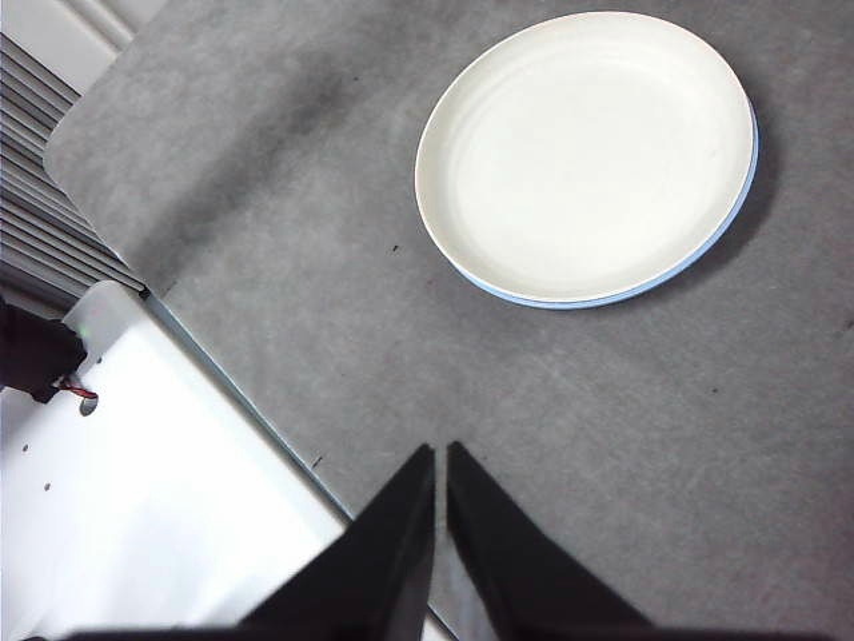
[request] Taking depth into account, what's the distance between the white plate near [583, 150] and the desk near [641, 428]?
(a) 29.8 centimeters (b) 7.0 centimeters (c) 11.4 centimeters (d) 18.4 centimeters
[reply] (d) 18.4 centimeters
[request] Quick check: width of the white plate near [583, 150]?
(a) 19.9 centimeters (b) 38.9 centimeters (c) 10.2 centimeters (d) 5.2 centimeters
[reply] (a) 19.9 centimeters
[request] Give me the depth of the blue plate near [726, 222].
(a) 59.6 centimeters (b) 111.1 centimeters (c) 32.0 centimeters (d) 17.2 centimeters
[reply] (c) 32.0 centimeters
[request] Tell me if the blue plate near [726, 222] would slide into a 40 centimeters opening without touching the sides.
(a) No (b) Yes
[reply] (b) Yes
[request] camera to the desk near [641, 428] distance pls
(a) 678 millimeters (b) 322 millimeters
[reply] (b) 322 millimeters
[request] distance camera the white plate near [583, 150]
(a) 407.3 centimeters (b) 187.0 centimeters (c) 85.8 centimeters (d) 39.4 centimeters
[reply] (d) 39.4 centimeters
